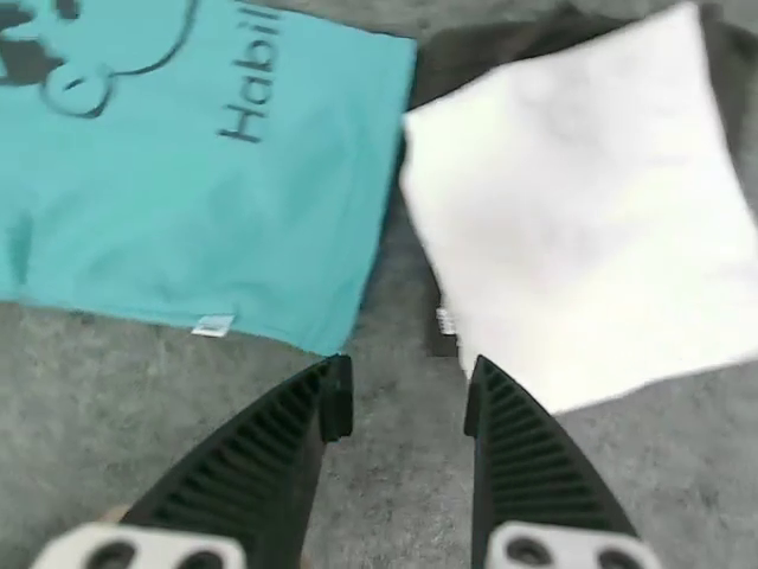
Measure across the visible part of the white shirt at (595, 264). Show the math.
Real span: about 16.0 cm
Edges: (538, 58), (631, 390)
Span in pixels = sqrt((631 - 538)^2 + (390 - 58)^2) = 345 px
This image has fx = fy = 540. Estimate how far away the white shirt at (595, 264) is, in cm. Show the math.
Distance from the camera = focal length * real span / span in pixels = 540 * 16.0 / 345 = 25.0 cm
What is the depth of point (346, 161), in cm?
26.4
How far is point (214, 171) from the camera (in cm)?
25.4
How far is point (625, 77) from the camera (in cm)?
24.8
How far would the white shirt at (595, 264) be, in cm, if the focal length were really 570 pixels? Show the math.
Distance from the camera = focal length * real span / span in pixels = 570 * 16.0 / 345 = 26.4 cm
